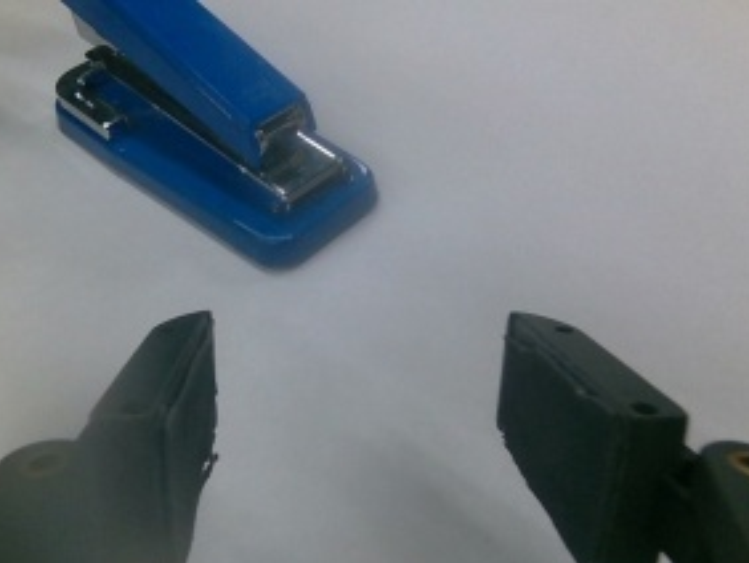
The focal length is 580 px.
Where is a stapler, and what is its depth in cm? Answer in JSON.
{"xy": [211, 126], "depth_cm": 17.3}
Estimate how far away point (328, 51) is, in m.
0.253
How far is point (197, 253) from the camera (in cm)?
18.1
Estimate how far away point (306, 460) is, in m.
0.136
